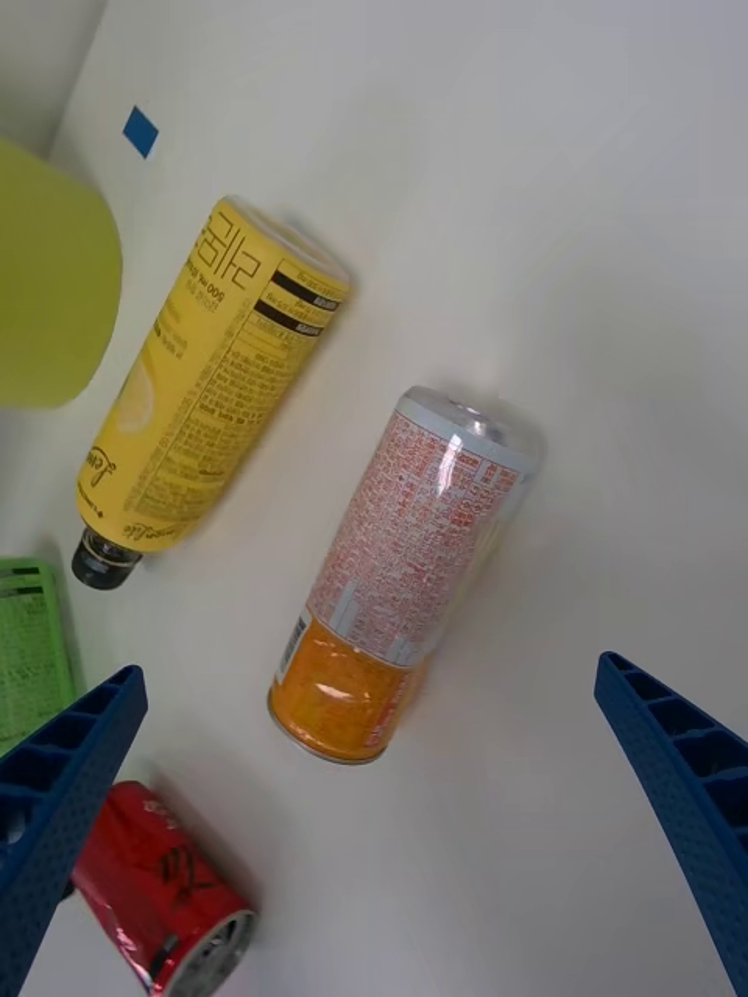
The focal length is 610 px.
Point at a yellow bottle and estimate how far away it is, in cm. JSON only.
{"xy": [209, 401], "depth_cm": 25.9}
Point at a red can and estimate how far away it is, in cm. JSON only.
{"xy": [161, 905], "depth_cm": 26.9}
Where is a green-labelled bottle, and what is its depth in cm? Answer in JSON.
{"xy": [30, 653], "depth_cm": 37.1}
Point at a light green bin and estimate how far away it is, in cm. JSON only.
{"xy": [45, 276], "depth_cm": 35.3}
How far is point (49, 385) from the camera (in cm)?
39.8
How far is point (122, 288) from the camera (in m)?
0.387
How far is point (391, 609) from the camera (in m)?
0.203
